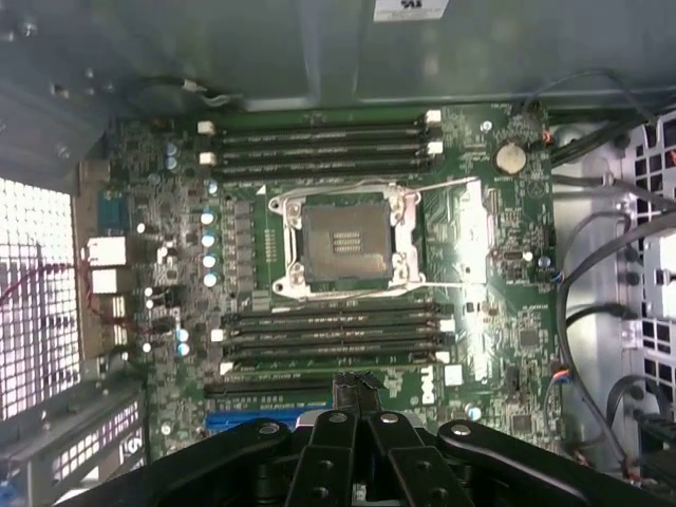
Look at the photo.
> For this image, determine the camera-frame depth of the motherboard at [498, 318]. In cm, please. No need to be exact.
28
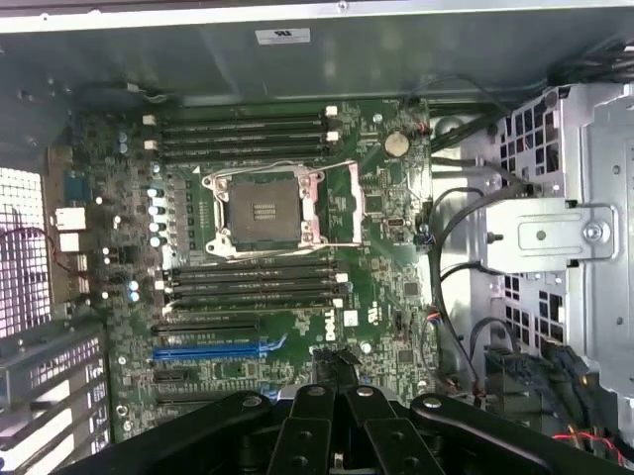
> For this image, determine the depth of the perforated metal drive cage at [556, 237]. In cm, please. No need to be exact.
25
